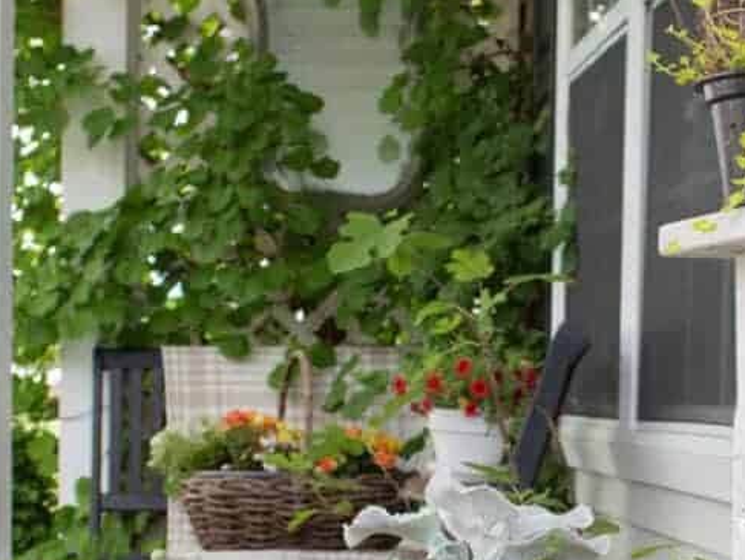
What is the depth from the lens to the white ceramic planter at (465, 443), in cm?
459.0
